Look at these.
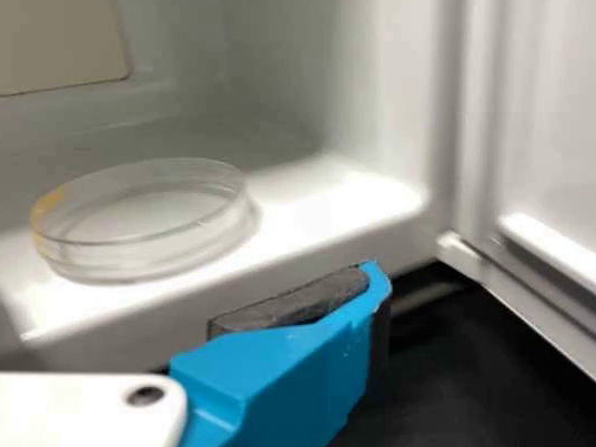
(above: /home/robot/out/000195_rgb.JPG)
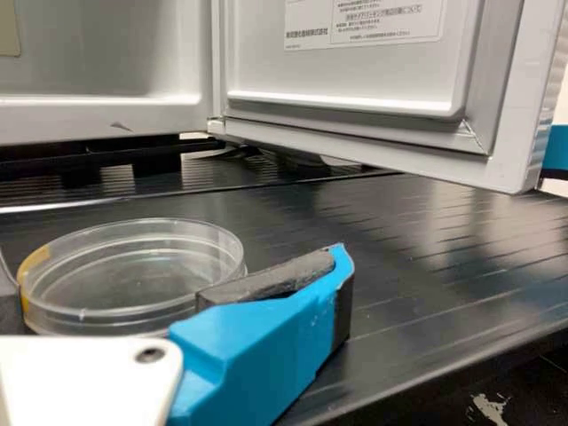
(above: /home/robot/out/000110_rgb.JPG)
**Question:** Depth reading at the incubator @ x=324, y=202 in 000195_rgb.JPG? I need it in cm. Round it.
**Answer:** 30 cm

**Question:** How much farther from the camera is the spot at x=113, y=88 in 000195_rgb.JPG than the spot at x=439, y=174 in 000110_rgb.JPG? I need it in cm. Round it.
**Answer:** 19 cm

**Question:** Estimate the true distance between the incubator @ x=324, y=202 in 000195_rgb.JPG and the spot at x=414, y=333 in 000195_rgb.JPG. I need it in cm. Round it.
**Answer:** 9 cm

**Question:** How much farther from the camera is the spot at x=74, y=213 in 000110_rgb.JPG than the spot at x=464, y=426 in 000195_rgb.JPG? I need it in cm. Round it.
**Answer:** 7 cm

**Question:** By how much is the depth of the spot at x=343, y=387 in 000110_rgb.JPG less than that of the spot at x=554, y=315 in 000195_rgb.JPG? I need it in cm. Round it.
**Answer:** 9 cm

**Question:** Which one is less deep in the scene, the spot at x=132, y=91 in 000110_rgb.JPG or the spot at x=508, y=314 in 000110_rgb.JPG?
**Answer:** the spot at x=508, y=314 in 000110_rgb.JPG

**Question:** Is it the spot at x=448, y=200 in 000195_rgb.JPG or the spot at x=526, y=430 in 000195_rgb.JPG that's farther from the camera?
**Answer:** the spot at x=448, y=200 in 000195_rgb.JPG

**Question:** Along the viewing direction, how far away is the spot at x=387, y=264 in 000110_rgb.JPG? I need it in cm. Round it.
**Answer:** 24 cm

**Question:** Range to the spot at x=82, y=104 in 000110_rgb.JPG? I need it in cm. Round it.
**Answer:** 38 cm

